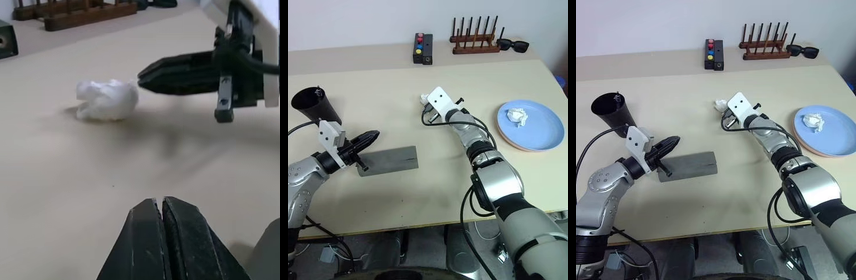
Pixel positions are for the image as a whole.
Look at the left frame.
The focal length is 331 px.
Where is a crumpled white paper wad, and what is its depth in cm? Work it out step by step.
Location: (105, 99)
Opposite edges: (79, 99), (138, 99)
Span in the image = 138 - 79 = 59 px
Real span ≈ 5.4 cm
Distance from the camera = focal length · real span / span in the image = 331 · 5.4 / 59 = 30.3 cm
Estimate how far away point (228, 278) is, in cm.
6.5
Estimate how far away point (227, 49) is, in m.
0.19
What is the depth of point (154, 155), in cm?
26.1
